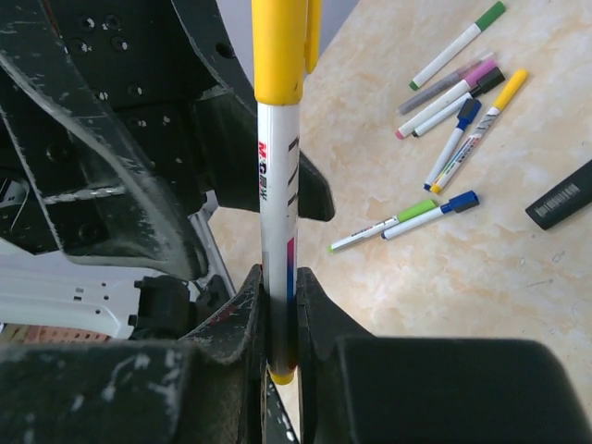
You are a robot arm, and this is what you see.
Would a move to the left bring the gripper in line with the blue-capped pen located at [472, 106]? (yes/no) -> No
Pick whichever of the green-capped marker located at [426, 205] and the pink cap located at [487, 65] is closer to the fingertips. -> green-capped marker
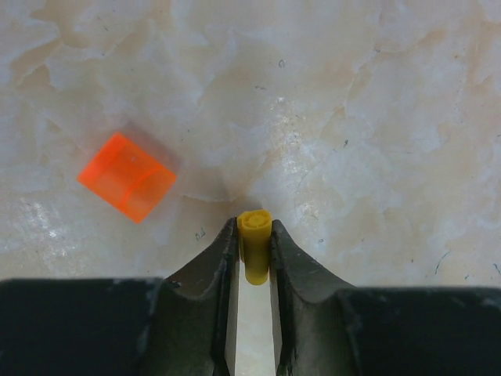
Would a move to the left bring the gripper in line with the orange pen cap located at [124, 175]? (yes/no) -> Yes
